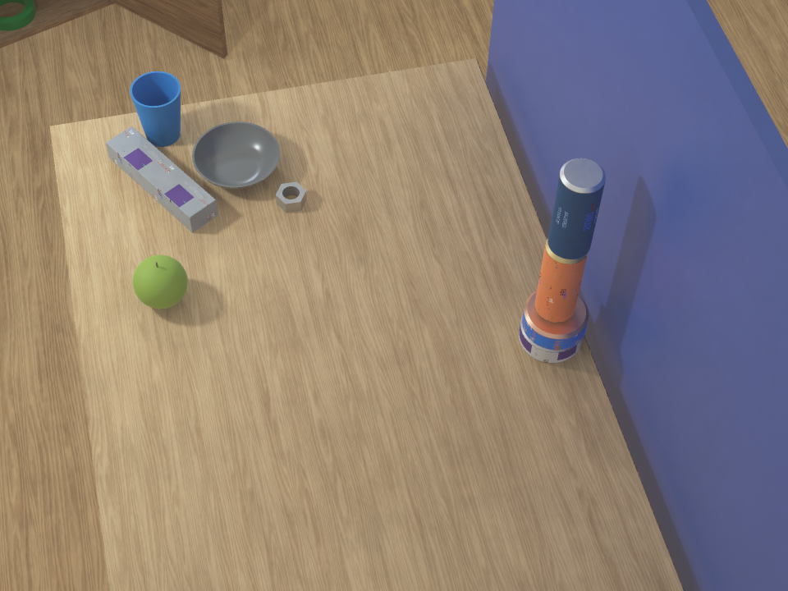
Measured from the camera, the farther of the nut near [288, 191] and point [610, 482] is the nut near [288, 191].
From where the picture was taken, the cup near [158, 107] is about 6.3ft away.
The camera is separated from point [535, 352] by 5.9ft.
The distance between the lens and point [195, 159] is 6.4ft.
